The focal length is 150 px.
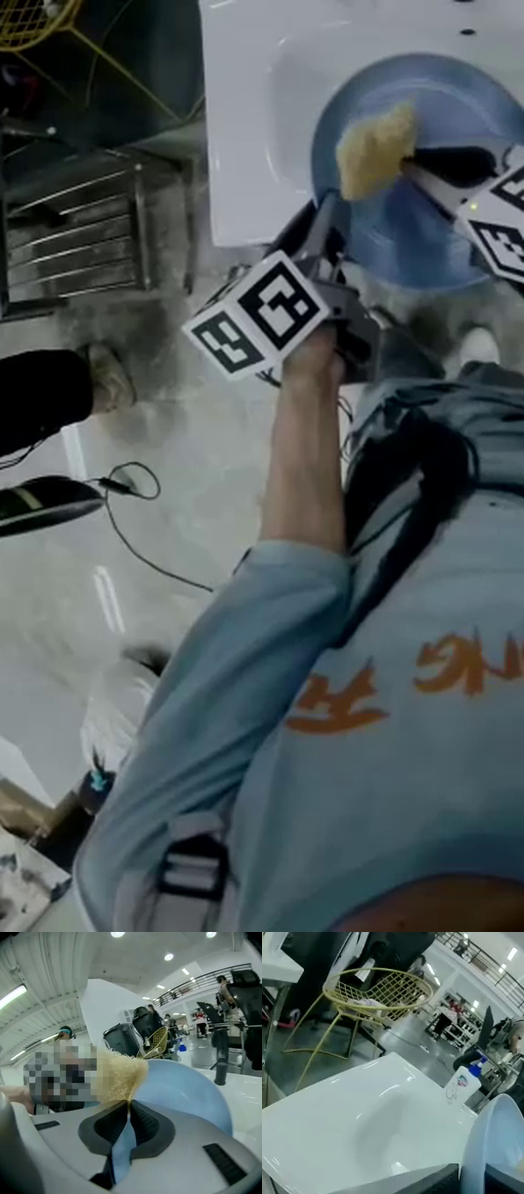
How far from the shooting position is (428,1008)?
5053mm

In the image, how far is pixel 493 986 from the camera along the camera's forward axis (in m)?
4.18

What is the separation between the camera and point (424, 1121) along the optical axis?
1.121 ft

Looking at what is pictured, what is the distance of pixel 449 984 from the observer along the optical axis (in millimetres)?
4847

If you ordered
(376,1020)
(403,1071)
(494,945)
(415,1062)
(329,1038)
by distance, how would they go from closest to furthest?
(403,1071)
(376,1020)
(329,1038)
(415,1062)
(494,945)

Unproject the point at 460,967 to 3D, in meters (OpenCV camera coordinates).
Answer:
(1.892, -3.288, 4.557)

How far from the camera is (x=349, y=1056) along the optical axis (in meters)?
1.21

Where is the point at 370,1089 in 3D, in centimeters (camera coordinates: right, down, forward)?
(-4.3, 5.1, 31.5)

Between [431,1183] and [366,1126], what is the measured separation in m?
0.20

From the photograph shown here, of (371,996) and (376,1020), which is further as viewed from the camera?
(371,996)

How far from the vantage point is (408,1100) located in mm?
356

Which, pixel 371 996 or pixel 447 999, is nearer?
pixel 371 996

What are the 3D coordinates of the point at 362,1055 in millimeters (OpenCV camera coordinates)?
(-246, -63, 1373)

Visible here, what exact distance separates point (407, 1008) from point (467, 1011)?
483.8cm

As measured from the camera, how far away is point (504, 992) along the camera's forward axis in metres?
4.15

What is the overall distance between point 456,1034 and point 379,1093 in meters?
4.94

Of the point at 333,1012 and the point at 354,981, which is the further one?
the point at 333,1012

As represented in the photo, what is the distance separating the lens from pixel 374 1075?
35.4 centimetres

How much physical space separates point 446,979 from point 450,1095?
5.57 m

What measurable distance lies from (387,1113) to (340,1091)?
95 mm

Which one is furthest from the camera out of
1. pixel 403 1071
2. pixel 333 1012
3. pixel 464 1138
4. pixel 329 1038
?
pixel 333 1012

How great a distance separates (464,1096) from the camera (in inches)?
13.27

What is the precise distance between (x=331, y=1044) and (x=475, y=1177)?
134.2 centimetres
